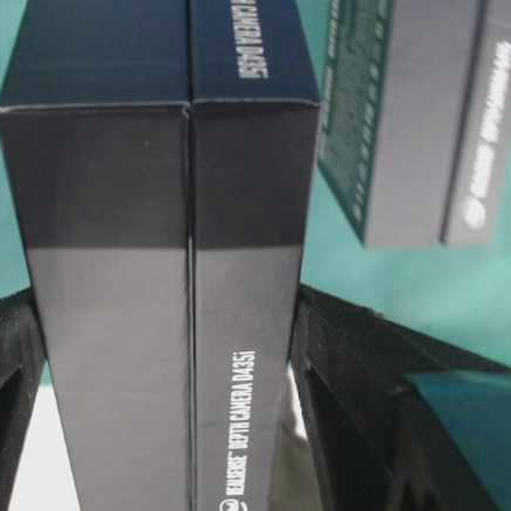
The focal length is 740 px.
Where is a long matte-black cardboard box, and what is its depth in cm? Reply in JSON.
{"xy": [256, 98], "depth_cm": 11.5}
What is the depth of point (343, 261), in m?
0.414
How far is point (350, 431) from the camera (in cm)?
13.4
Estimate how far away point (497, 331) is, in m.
0.442
